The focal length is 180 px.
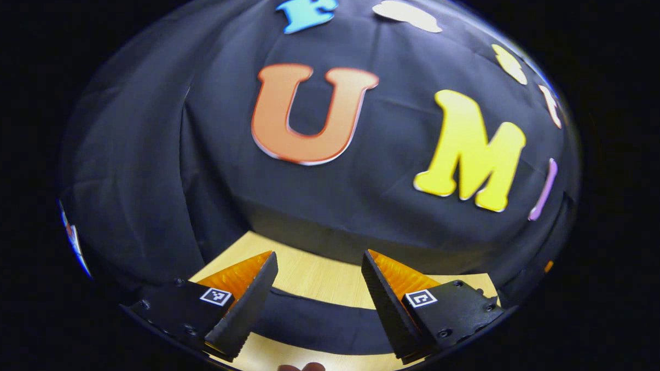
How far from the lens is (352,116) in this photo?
378 mm

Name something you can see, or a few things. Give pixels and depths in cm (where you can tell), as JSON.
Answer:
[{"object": "jeans", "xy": [315, 325]}, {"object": "bench", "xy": [320, 278], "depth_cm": 42.6}]

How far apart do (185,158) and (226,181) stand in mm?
182

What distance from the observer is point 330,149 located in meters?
0.416

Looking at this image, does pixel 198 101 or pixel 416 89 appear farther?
pixel 198 101

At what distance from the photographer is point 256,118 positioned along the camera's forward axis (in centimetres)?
42.2

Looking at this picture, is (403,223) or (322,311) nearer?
(322,311)

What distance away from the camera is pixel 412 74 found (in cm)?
30.3

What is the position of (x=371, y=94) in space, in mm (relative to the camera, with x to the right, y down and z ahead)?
(98, -241, 351)

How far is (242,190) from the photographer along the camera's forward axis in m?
0.491

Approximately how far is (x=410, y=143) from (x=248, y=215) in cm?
54.3

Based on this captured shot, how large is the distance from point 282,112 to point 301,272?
49.7 cm

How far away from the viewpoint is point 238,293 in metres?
0.073

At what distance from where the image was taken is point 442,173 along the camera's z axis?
0.364 m

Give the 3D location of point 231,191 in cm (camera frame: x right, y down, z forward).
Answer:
(-31.7, 2.3, 50.3)

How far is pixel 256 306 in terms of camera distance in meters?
0.079

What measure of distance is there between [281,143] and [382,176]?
10.69 inches
